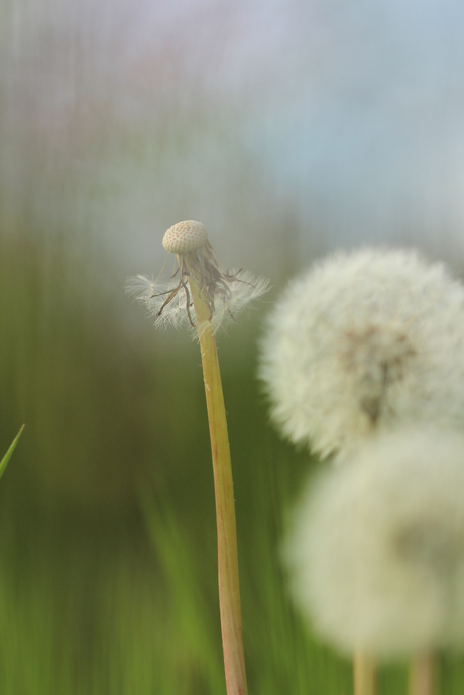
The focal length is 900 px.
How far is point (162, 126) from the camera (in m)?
0.202
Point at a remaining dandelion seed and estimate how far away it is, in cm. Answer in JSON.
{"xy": [207, 278], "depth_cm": 17.0}
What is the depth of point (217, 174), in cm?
19.6
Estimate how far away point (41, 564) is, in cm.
20.3
